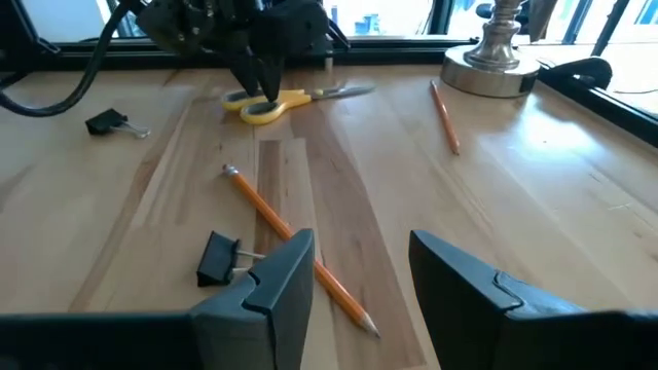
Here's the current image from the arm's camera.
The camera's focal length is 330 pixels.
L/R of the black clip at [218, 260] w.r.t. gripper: left
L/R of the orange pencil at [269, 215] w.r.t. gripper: left
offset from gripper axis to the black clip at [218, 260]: left by 8.0 centimetres and down by 5.6 centimetres
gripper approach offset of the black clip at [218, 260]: 7.3 centimetres
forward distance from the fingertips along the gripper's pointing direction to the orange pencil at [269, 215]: 11.8 centimetres
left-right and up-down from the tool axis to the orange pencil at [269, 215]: left by 5.7 centimetres and down by 4.7 centimetres
